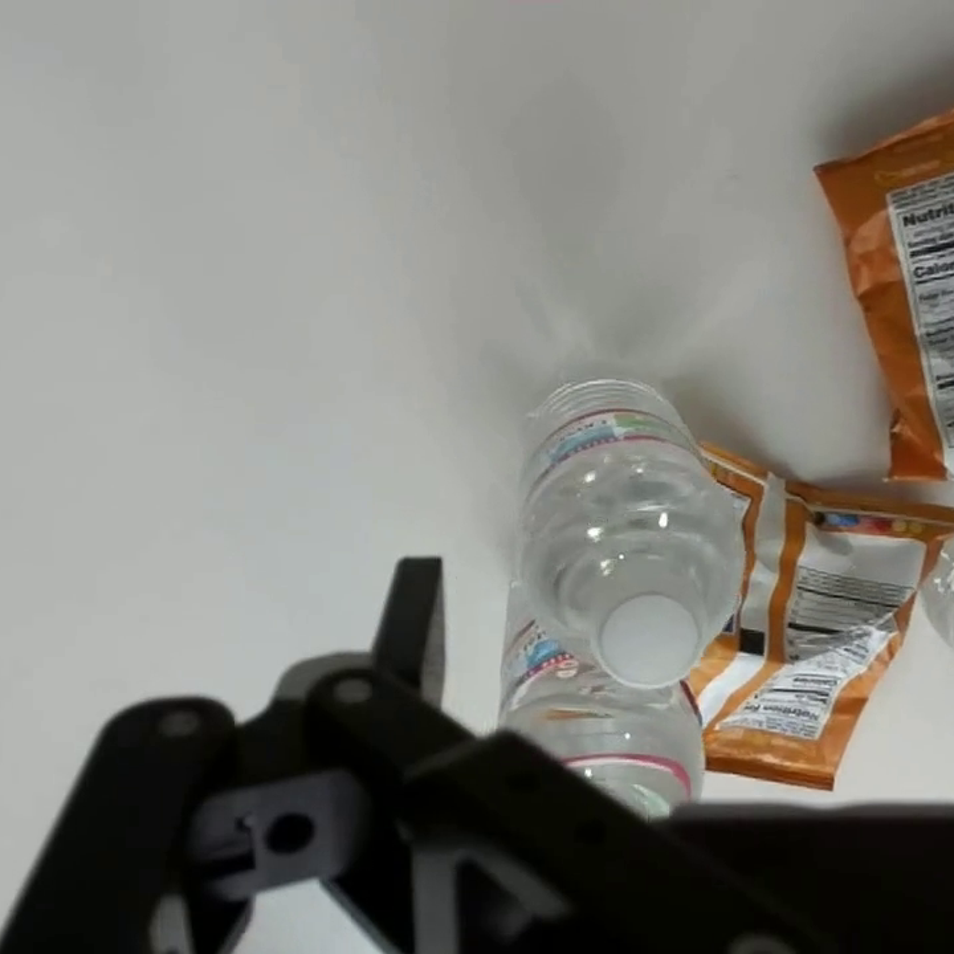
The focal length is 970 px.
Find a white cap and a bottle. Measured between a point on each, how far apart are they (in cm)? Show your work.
White cap: pixel (647, 644), depth ≈ 23.0 cm
Bottle: pixel (630, 561), depth ≈ 23.5 cm
Offset across the image ≈ 2.0 cm
Depth offset = 23.5 − 23.0 = 0.5 cm
Straight-line distance = √(offset across the image² + depth offset²) = √(2.0² + 0.5²) = 2.1 cm
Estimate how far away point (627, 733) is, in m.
0.266
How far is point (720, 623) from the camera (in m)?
0.241
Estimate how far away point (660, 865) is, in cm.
7.8
